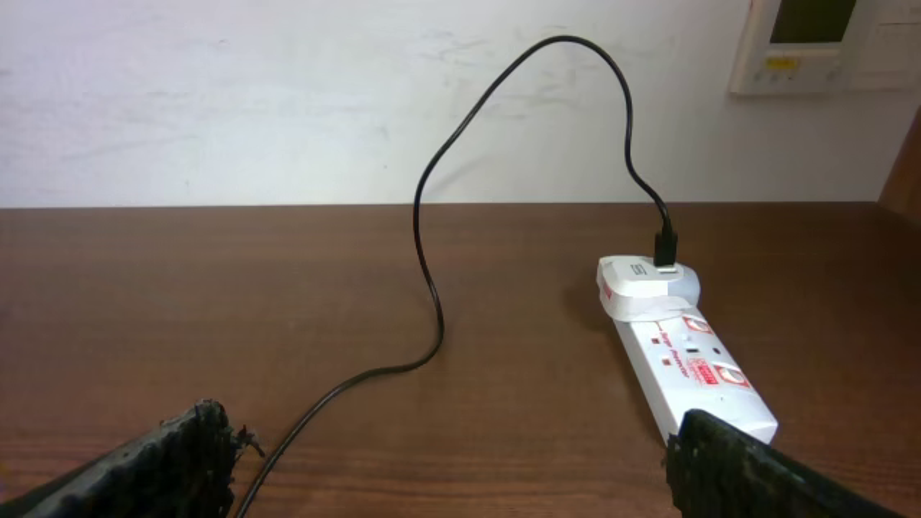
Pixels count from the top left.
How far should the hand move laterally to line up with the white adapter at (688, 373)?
15.1 centimetres right.

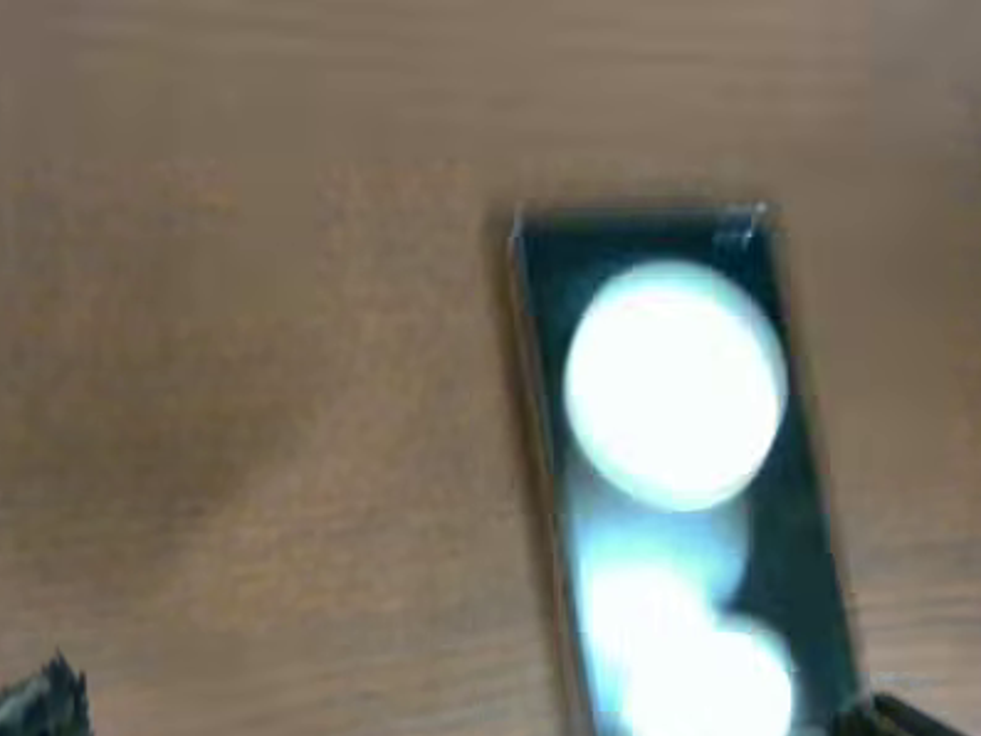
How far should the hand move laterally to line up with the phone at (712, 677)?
5.6 centimetres right.

